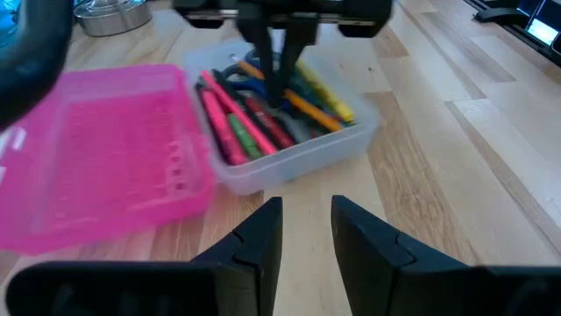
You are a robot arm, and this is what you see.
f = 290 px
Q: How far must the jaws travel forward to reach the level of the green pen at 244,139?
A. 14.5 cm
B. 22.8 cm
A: A.
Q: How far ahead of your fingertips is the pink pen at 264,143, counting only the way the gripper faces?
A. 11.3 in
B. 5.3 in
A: B.
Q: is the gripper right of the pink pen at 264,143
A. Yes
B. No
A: A.
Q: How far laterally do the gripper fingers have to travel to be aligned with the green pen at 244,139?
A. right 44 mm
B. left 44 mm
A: B.
